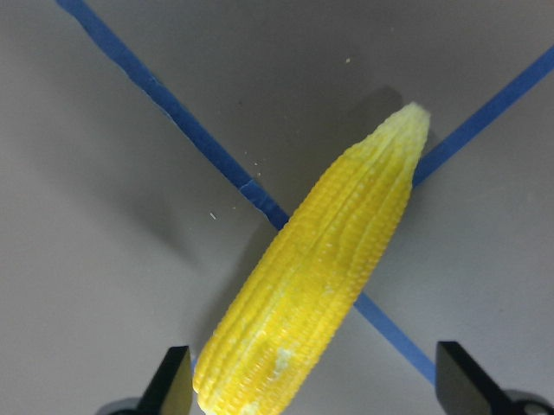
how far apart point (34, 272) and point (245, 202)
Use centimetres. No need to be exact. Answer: 13 cm.
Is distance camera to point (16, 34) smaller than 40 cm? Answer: Yep.
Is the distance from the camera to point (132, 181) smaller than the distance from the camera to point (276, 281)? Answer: Nope.
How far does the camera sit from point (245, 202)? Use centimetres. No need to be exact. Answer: 22 cm.
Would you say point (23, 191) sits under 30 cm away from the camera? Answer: Yep.
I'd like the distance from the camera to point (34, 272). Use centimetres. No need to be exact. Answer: 23 cm.
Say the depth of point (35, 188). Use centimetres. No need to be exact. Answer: 21 cm.
